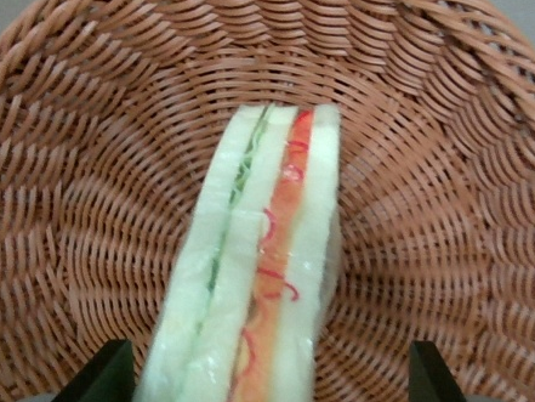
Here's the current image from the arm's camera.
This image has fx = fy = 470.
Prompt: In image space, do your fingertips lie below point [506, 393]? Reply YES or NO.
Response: NO.

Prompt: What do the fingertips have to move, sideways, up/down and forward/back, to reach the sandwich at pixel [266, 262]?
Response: 0.2 centimeters to the left, 3.2 centimeters up and 0.3 centimeters back from the fingertips.

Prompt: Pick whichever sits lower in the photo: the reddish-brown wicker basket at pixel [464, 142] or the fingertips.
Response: The fingertips are lower in the photo.

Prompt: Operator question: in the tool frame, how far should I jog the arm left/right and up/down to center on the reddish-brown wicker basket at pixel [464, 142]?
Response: The sideways and vertical offset from the gripper's axis to the reddish-brown wicker basket at pixel [464, 142] is 8.3 centimeters to the right and 6.8 centimeters up.

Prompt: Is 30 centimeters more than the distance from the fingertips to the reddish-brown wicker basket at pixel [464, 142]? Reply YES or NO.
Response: YES

